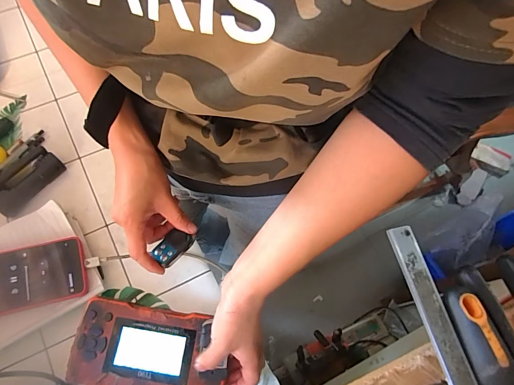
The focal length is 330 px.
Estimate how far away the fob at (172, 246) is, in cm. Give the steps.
Opposite edges: (161, 267), (193, 234)
Physical span ≈ 5.1 cm
Apparent span = √((193 − 161)² + (267 − 234)²) = 46 px
Depth = focal length × physical span ÷ apparent span = 330 × 5.1 ÷ 46 = 36.6 cm
